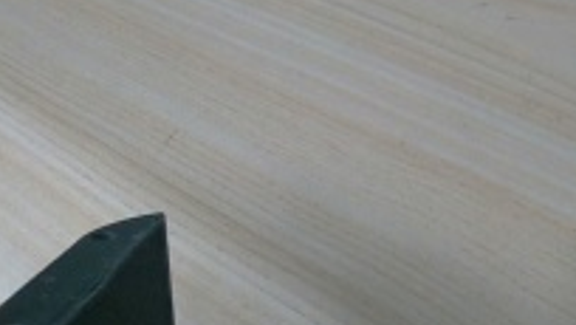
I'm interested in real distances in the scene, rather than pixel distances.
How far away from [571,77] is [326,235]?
0.077 metres

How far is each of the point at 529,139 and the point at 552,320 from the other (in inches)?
1.83

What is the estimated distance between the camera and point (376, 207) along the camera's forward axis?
133 millimetres

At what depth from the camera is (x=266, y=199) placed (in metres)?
0.139

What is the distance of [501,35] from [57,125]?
0.387 ft

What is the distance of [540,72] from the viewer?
6.06 inches

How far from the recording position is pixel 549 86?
15.0 centimetres

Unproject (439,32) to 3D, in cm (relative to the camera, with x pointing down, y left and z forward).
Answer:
(-3.6, -4.2, 16.8)

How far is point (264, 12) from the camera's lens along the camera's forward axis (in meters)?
0.182

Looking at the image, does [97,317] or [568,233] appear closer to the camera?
[97,317]

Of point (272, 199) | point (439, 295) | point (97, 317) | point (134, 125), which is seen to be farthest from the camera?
point (134, 125)

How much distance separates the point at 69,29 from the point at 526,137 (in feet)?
0.432

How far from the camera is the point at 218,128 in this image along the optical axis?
0.155 metres

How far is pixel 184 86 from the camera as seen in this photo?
0.166 m

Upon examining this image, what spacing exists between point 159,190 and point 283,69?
0.047 metres

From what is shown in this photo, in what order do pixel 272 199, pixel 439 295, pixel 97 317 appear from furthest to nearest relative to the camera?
pixel 272 199 > pixel 439 295 > pixel 97 317

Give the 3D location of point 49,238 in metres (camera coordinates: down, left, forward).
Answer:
(0.017, 0.051, 0.139)

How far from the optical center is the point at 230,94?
0.531ft

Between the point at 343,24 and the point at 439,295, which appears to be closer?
the point at 439,295

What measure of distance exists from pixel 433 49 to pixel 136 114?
0.259 feet

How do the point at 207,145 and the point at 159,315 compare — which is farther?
the point at 207,145

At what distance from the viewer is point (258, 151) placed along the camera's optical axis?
0.148 m

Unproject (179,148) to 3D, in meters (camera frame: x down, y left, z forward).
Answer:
(-0.003, 0.026, 0.152)
